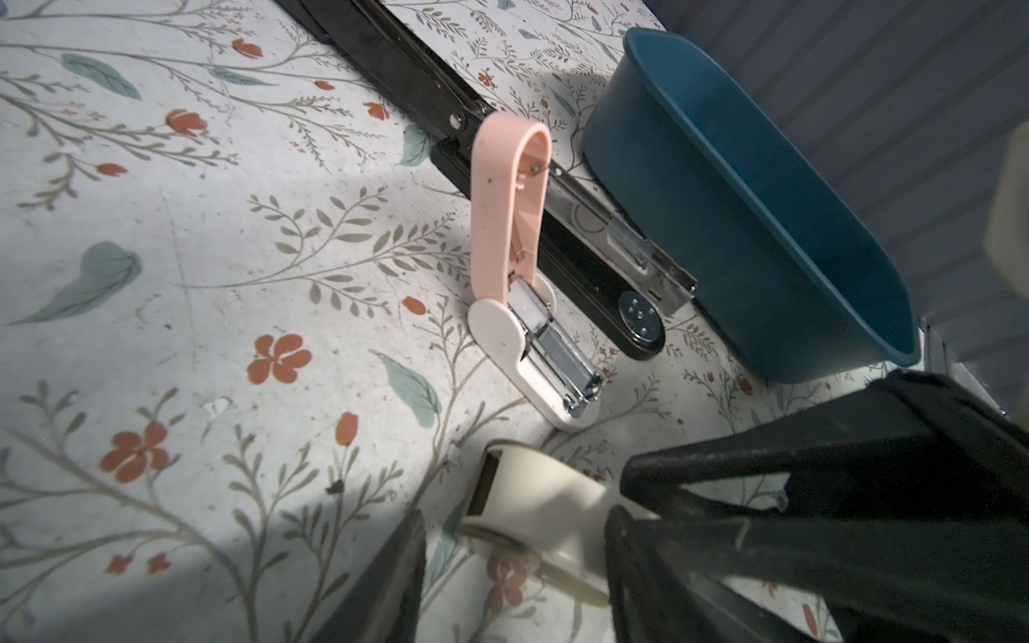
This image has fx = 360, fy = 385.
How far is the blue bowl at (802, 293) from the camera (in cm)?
19.9
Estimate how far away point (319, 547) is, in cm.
9.7
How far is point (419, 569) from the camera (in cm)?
8.8
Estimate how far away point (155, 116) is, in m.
0.128
